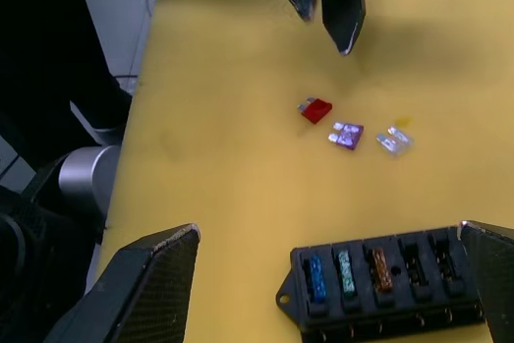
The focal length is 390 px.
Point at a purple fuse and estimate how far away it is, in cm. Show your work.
Position in the image: (348, 135)
Edges: (333, 128), (358, 139)
Size in the image = √((358 − 333)² + (139 − 128)²) = 27 px
Real size ≈ 1.8 cm
Depth = focal length × real size ÷ size in the image = 390 × 1.8 ÷ 27 = 26.0 cm
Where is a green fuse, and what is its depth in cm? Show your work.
Position in the image: (343, 256)
Edges: (343, 250), (350, 296)
Size in the image = √((350 − 343)² + (296 − 250)²) = 47 px
Real size ≈ 2.1 cm
Depth = focal length × real size ÷ size in the image = 390 × 2.1 ÷ 47 = 17.4 cm
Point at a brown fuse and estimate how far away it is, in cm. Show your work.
Position in the image: (382, 282)
Edges: (380, 247), (384, 290)
Size in the image = √((384 − 380)² + (290 − 247)²) = 43 px
Real size ≈ 2.0 cm
Depth = focal length × real size ÷ size in the image = 390 × 2.0 ÷ 43 = 18.1 cm
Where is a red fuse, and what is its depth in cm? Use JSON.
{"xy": [314, 108], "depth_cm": 25.5}
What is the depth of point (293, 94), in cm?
26.3
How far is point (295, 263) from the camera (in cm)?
18.6
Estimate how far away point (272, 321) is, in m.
0.193
